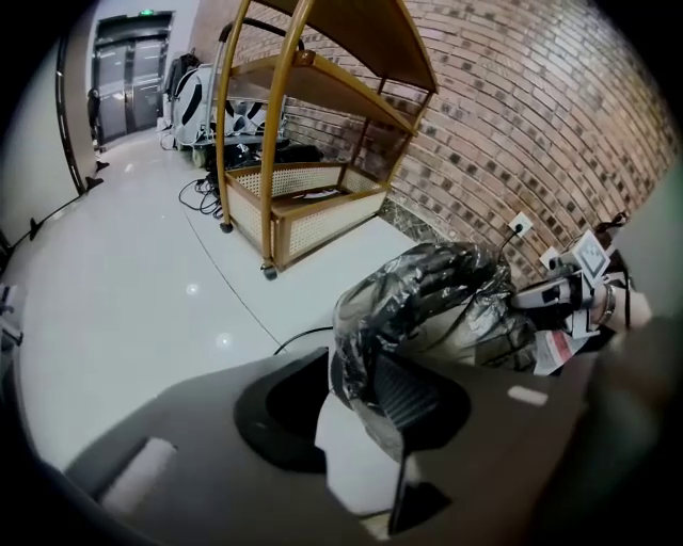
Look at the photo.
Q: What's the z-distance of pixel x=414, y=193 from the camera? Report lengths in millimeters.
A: Looks like 732 mm.
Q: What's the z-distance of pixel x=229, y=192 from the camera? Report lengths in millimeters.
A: Looks like 368 mm.
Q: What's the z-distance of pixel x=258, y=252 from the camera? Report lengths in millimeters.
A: Looks like 460 mm.
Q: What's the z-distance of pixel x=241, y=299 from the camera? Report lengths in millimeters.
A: Looks like 352 mm.
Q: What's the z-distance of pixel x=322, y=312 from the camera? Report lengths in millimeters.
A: Looks like 403 mm.
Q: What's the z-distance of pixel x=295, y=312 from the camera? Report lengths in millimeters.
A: Looks like 379 mm.
